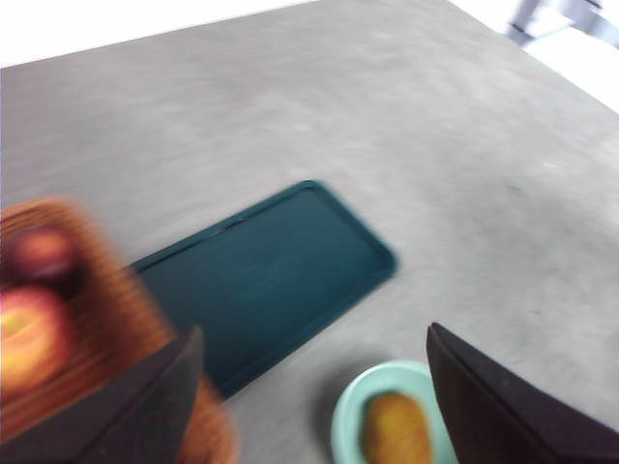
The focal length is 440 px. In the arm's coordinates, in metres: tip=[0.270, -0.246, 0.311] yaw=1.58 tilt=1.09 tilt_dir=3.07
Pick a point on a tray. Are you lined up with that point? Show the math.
Tray: pixel (266, 277)
Going straight down, the gripper lands: below the picture
Offset right in the picture ~ -0.014 m
Offset up in the picture ~ 0.210 m
Picture right, in the arm's axes = (cos(yaw), sin(yaw)) = (cos(1.58), sin(1.58)) = (-0.009, 1.000)
Picture up, in the arm's axes = (-sin(yaw), cos(yaw)) = (-1.000, -0.009)
Move = offset right * picture right + offset up * picture up = -0.014 * (-0.009, 1.000) + 0.210 * (-1.000, -0.009) = (-0.210, -0.016) m
Goal = tip + move = (0.270, -0.246) + (-0.210, -0.016) = (0.060, -0.262) m
Length of the move = sqrt((-0.210)**2 + (-0.016)**2) = 0.211 m
Lined up (within 0.02 m)? 0.211 >= 0.02, so no
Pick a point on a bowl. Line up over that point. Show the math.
Bowl: pixel (346, 418)
Going straight down, the gripper lands: below the picture
Offset right in the picture ~ 0.067 m
Offset up in the picture ~ 0.075 m
Picture right, in the arm's axes = (cos(yaw), sin(yaw)) = (cos(1.58), sin(1.58)) = (-0.009, 1.000)
Picture up, in the arm's axes = (-sin(yaw), cos(yaw)) = (-1.000, -0.009)
Move = offset right * picture right + offset up * picture up = 0.067 * (-0.009, 1.000) + 0.075 * (-1.000, -0.009) = (-0.076, 0.066) m
Goal = tip + move = (0.270, -0.246) + (-0.076, 0.066) = (0.194, -0.180) m
Length of the move = sqrt((-0.076)**2 + 0.066**2) = 0.101 m
Lined up before the move (within 0.02 m)? 0.101 >= 0.02, so no
